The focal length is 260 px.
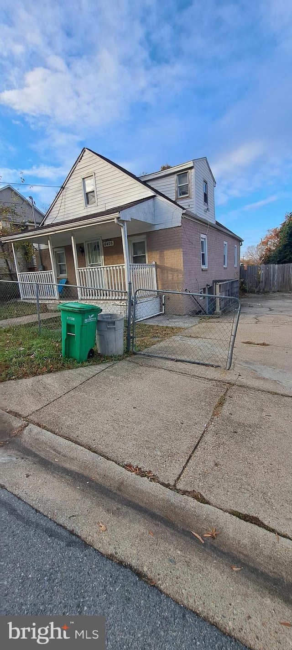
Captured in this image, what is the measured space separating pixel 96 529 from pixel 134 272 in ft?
27.7

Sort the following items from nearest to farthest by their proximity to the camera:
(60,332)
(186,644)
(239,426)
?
(186,644) → (239,426) → (60,332)

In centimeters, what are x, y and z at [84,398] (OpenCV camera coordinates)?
(-85, 102, 362)

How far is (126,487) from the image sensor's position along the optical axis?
2.15 m

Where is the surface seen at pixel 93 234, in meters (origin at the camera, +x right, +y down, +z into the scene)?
(-2.30, -3.96, 11.45)

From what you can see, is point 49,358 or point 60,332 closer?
point 49,358

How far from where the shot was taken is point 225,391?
3.69 metres

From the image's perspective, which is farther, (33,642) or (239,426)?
(239,426)

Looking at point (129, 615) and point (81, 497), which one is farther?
point (81, 497)

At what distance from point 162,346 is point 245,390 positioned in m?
2.60

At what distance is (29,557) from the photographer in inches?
64.6

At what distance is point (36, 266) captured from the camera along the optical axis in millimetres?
15805

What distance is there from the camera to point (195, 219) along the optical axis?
440 inches

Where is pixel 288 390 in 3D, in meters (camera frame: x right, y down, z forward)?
(1.98, 0.91, 3.65)

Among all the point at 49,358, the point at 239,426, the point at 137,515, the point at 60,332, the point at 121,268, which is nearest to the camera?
the point at 137,515

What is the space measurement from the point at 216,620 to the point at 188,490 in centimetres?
77

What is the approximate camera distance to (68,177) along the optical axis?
40.9 ft

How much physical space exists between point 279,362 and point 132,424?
320 centimetres

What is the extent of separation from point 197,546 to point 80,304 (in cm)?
383

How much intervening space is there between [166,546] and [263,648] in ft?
2.07

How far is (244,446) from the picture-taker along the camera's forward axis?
2.56m

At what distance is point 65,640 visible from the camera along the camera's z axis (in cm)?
131

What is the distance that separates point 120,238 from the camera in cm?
1168
